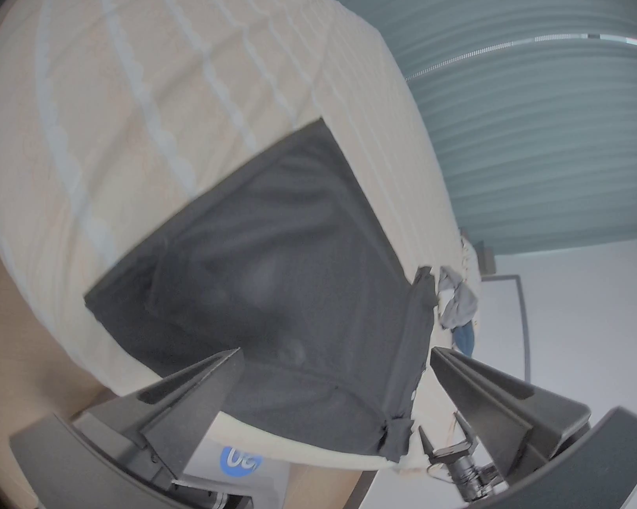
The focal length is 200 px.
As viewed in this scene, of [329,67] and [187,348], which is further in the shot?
[329,67]

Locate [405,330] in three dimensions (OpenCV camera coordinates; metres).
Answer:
(0.176, 0.156, 0.380)

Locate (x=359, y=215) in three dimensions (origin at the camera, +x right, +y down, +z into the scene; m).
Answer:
(0.059, -0.058, 0.290)

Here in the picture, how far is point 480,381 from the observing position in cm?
5.1

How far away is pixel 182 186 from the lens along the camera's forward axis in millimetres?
139

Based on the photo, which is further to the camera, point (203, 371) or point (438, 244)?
point (438, 244)

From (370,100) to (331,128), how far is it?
0.831ft

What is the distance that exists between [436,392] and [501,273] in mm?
1493

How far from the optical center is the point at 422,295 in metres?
0.46

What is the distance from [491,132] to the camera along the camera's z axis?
3.122 feet

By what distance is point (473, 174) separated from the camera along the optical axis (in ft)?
3.99

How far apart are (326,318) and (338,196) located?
154mm

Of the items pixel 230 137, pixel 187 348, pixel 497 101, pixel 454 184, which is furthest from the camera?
pixel 454 184

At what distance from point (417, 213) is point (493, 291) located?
1455mm

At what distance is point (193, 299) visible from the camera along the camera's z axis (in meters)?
0.13

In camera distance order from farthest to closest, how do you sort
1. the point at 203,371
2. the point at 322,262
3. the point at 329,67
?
the point at 329,67
the point at 322,262
the point at 203,371

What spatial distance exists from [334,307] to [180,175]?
20.4cm

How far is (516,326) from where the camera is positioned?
3.370 ft

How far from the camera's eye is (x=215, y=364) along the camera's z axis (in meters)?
0.08

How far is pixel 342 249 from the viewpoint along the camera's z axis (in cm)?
25.6

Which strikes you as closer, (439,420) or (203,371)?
(203,371)

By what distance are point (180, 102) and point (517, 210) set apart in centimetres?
201.7

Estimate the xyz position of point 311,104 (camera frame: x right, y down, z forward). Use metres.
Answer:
(-0.014, -0.220, 0.257)
